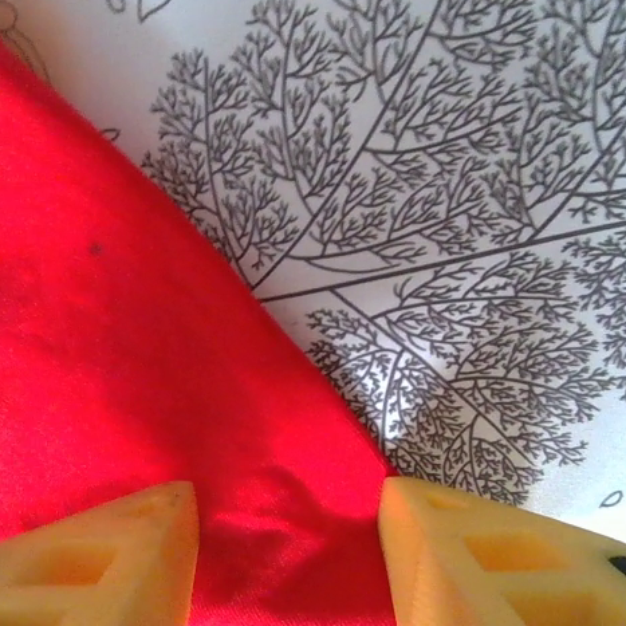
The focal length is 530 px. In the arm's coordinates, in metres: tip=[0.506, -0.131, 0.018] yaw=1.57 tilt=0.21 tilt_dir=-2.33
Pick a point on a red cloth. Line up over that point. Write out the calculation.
Red cloth: pixel (62, 354)
Where the gripper would land: (292, 503)
Error right in the image ≈ -0.038 m
Error up in the image ≈ 0.028 m
Image right, in the arm's axes = (cos(yaw), sin(yaw)) = (cos(1.57), sin(1.57)) = (0.001, 1.000)
Image up, in the arm's axes = (-sin(yaw), cos(yaw)) = (-1.000, 0.001)
Move = error right × image right + error up × image up = -0.038 × (0.001, 1.000) + 0.028 × (-1.000, 0.001) = (-0.028, -0.038) m
Goal = tip + move = (0.506, -0.131) + (-0.028, -0.038) = (0.478, -0.169) m
Length of the move = √((-0.028)² + (-0.038)²) = 0.047 m
Already lined up (within 0.02 m)? 0.047 ≥ 0.02, so no
